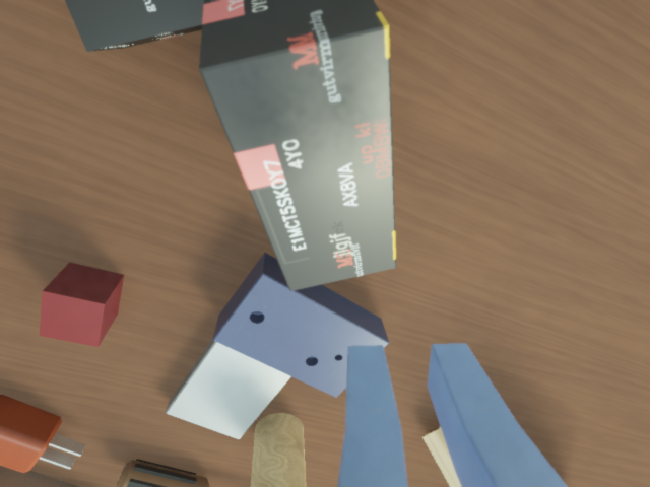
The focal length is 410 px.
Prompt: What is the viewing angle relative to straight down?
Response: 27°.

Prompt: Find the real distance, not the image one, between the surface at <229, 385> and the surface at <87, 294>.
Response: 8.5 centimetres.

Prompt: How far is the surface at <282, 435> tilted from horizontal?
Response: 90°.

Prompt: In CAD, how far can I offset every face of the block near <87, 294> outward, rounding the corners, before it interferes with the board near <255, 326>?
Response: 4.7 centimetres.

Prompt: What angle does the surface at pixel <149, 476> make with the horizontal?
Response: 66°.

